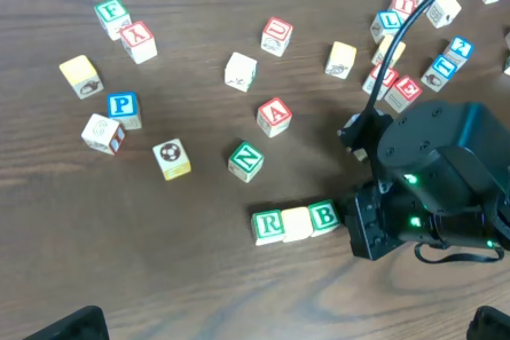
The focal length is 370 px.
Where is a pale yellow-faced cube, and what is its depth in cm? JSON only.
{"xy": [342, 58], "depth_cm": 47.3}
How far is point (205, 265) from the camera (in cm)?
39.9
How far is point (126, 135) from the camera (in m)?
0.424
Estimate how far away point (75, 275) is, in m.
0.372
